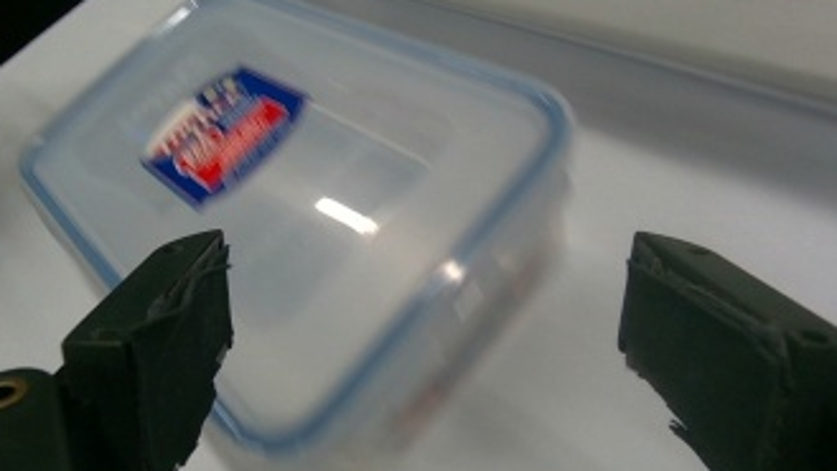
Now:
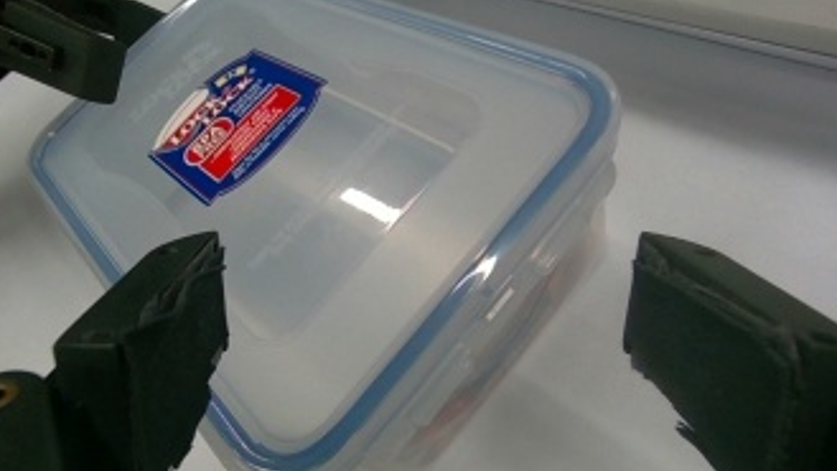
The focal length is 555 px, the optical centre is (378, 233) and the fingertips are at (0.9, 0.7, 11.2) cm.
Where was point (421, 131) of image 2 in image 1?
[397, 144]
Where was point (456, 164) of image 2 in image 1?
[429, 175]
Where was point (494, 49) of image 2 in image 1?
[464, 71]
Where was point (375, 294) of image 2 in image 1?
[353, 294]
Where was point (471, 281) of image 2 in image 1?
[444, 282]
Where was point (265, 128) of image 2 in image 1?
[253, 139]
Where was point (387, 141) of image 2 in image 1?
[365, 153]
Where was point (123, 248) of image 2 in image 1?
[115, 250]
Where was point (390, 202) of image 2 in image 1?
[369, 216]
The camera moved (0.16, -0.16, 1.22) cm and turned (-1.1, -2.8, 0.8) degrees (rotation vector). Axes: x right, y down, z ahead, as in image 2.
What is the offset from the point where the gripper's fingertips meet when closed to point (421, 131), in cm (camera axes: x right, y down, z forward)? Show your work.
In image 1: (397, 144)
Lens distortion: small
Corrected for the turn = (397, 144) rotated by (1.1, 2.8, -0.8) degrees = (423, 132)
Parallax in x = 423 - 421 = 2 px, too small to triangulate
Depth by eye ≈ 16.2 cm
Right of the camera = (x - centre x) · depth / focal length = (421 - 378) · 16.2 / 555 = 1.3 cm
Down from the camera = (y - centre y) · depth / focal length = (131 - 233) · 16.2 / 555 = -3.0 cm
Offset = (right, down, depth) - fingertips = (1.3, -3.0, 16.2) - (0.9, 0.7, 11.2) = (0.4, -3.7, 5.0) cm
Between the fingers? no
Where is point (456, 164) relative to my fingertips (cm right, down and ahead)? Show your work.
In image 1: (429, 175)
Lens distortion: small
Corrected for the turn = (429, 175) rotated by (1.1, 2.8, -0.8) degrees = (456, 163)
Parallax in y = 163 - 164 = -1 px, too small to triangulate
Depth by eye ≈ 15.2 cm
Right of the camera = (x - centre x) · depth / focal length = (456 - 378) · 15.2 / 555 = 2.1 cm
Down from the camera = (y - centre y) · depth / focal length = (164 - 233) · 15.2 / 555 = -1.9 cm
Offset = (right, down, depth) - fingertips = (2.1, -1.9, 15.2) - (0.9, 0.7, 11.2) = (1.2, -2.6, 4.0) cm
Between the fingers? no
